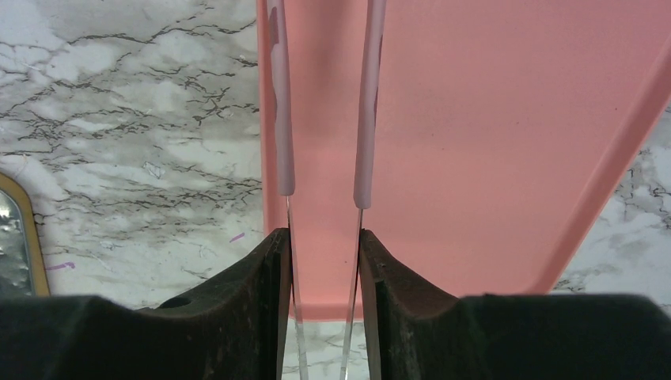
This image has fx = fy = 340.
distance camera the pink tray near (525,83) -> Approximately 18.5 centimetres
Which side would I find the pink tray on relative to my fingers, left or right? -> Right
